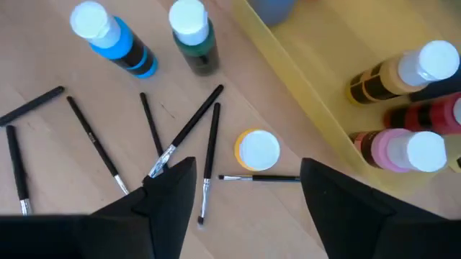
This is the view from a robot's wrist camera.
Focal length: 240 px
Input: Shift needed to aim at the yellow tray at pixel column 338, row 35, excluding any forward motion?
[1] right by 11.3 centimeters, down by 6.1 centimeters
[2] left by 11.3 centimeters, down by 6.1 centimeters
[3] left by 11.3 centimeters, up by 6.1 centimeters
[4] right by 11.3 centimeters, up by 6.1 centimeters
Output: 4
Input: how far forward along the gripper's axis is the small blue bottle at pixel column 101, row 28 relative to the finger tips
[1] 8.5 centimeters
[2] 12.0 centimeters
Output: 1
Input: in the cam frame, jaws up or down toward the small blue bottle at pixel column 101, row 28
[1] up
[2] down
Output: 1
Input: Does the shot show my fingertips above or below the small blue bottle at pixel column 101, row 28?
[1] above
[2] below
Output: 2
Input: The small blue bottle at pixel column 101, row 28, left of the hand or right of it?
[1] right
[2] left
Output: 2
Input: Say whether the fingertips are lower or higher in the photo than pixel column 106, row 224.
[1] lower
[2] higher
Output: 2
